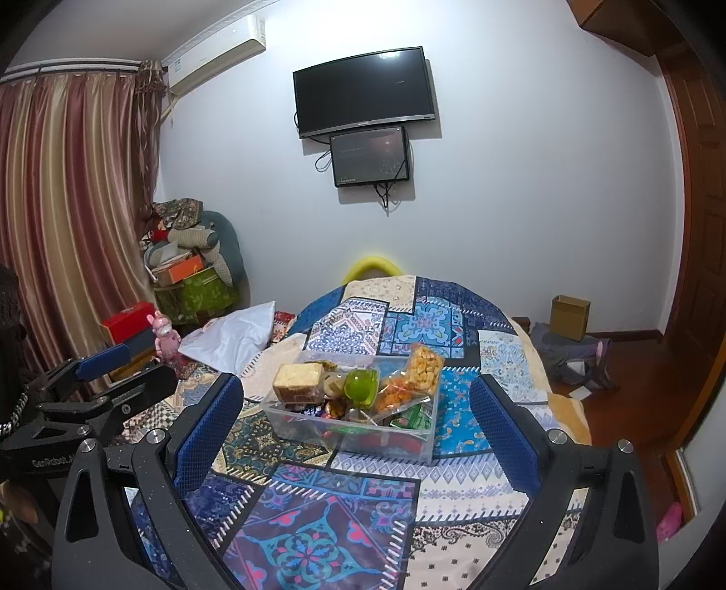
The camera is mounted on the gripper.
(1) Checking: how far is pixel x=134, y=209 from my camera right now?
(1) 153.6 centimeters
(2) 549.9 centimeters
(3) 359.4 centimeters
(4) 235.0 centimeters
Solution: 1
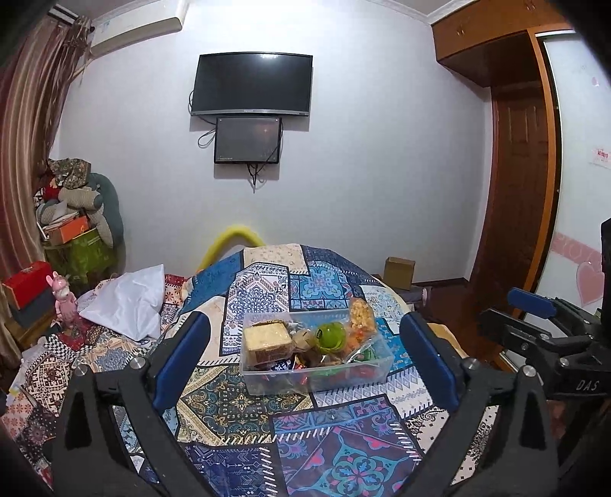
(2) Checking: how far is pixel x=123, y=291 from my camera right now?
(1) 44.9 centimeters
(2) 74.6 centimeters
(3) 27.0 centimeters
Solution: 2
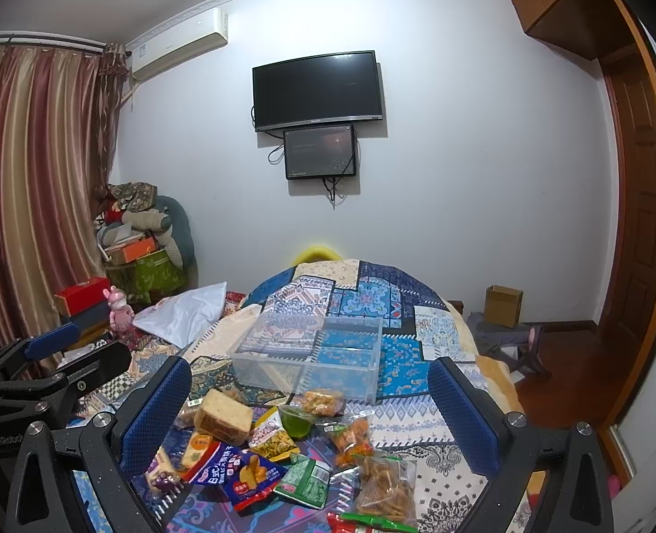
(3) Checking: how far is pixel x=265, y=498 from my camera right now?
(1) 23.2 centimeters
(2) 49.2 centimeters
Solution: 1
